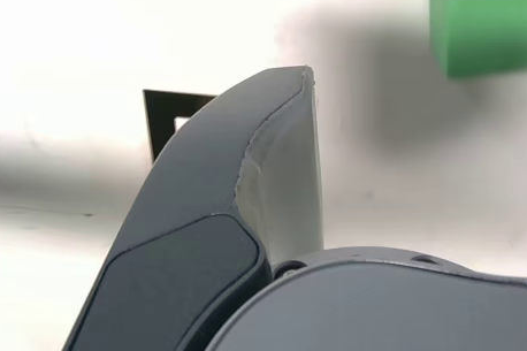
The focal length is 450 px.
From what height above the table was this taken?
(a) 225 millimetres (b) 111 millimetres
(a)

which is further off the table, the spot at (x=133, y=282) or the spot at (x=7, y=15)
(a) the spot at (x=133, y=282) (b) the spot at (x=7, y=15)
(a)

